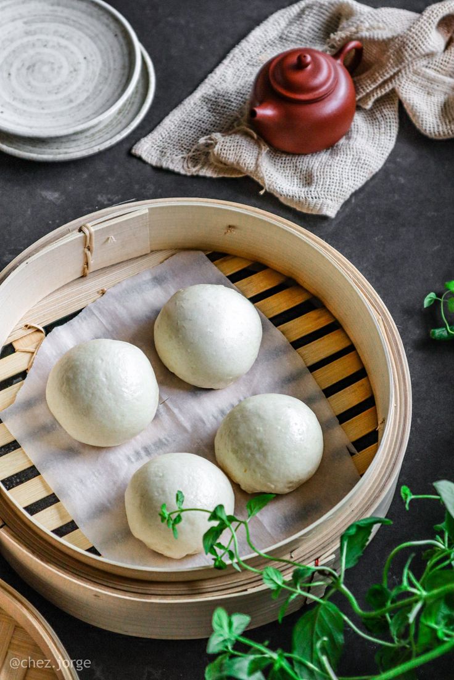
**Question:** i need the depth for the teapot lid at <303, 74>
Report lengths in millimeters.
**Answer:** 938

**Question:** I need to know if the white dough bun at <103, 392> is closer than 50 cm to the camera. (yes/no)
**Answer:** no

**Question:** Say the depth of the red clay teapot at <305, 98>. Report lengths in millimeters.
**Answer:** 940

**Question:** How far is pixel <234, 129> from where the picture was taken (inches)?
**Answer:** 39.4

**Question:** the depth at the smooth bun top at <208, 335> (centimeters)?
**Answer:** 84.7

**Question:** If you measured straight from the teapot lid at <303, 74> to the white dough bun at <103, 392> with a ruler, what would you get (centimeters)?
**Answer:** 31.9

